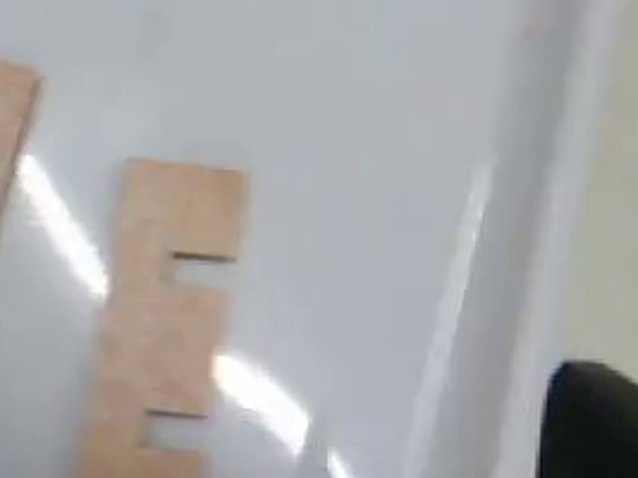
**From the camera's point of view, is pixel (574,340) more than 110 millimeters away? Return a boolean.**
True

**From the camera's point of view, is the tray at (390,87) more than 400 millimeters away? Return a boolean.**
False

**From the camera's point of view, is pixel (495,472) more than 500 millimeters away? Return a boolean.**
False

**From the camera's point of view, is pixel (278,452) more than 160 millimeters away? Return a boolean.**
True

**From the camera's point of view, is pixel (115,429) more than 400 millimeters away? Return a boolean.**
False

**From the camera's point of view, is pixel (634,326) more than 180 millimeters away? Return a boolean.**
True

